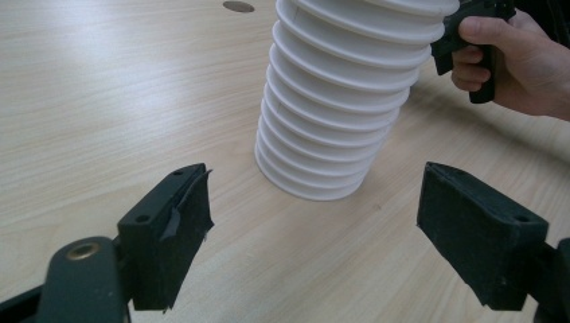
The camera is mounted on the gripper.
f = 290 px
Tell me the distance from the viewpoint to the point at [79, 183]. In inches, please.

6.9

closest to cam between the point at [538, 158] and the point at [89, 156]?

point at [89, 156]

i need the depth for the point at [269, 24]
In inches, please.

16.5

Tell me how far into the scene the point at [468, 182] sits, measured from the camera. In inches, please.

3.2

If you measured straight from the point at [269, 24] to the point at [538, 158] with a ruler, what would you get (inches)?

14.3

The point at [127, 27] — depth (inches)?

12.9

In this photo, does the point at [504, 19] lie less than 4 inches from the point the shot was taken from? (Y/N)

N

For the log: distance between the point at [468, 182] and the point at [79, 183] (inches)?

7.8

